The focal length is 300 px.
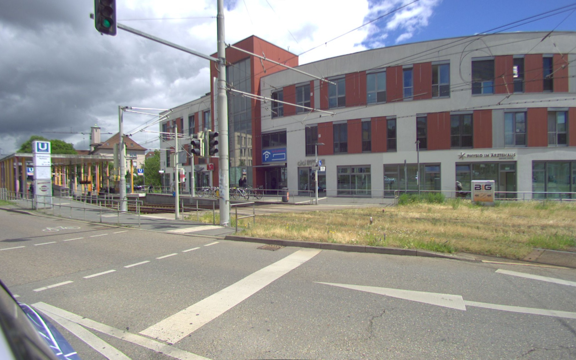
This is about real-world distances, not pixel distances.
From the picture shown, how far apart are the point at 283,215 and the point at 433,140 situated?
16.2 m

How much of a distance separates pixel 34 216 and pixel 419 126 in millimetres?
26145

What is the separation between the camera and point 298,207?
1915 centimetres

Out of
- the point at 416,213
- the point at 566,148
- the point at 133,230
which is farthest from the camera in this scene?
the point at 566,148

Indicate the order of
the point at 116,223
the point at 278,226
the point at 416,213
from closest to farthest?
1. the point at 278,226
2. the point at 116,223
3. the point at 416,213

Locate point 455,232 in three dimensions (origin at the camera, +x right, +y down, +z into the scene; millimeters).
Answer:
(4840, 1455, 8437)

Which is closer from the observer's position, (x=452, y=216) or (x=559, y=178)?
(x=452, y=216)

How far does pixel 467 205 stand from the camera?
1633 cm

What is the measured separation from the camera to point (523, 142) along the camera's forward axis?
22.8 metres

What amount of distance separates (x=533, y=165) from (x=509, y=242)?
20.6 meters

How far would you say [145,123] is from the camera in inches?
830

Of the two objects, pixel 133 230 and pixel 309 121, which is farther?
pixel 309 121

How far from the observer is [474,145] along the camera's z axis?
2306 centimetres

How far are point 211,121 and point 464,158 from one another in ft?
87.7

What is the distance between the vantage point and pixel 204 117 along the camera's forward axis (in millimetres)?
39209

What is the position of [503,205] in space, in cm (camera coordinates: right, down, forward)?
(1173, 136, 1596)

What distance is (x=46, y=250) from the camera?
7.04 meters

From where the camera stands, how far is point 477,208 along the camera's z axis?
15.5 m

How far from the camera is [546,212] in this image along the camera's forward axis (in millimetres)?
12585

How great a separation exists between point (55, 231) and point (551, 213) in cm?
1863

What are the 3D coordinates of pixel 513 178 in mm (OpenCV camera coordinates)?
(20029, -83, 26115)

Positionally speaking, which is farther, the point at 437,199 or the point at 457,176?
the point at 457,176

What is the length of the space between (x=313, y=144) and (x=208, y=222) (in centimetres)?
1799
